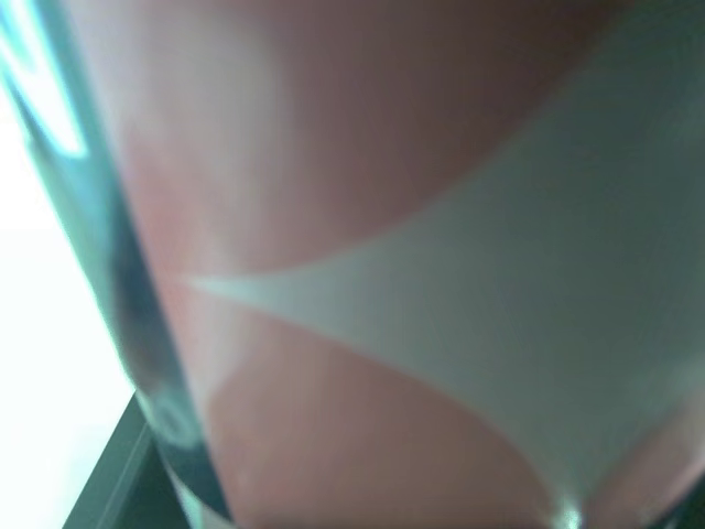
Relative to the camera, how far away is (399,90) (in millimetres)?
60

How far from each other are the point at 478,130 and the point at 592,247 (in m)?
0.026

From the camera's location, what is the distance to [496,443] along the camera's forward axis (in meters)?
0.070

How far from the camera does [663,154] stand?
0.062 m

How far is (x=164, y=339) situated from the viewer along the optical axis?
7.2 centimetres

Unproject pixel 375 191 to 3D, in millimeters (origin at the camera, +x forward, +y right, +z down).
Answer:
(66, 3, -11)

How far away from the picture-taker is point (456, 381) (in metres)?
0.069

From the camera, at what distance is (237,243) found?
6.8cm

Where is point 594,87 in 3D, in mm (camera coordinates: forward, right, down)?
(61, 34, -25)

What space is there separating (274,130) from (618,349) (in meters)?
0.066

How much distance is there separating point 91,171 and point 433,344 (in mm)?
65

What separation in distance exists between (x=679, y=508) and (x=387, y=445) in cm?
5.6

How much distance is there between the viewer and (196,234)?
69mm

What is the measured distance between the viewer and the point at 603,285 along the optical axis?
6.9cm

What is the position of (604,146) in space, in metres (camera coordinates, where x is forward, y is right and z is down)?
(0.063, 0.037, -0.017)

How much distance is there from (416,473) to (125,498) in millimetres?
48

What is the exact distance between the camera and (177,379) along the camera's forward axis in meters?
0.072
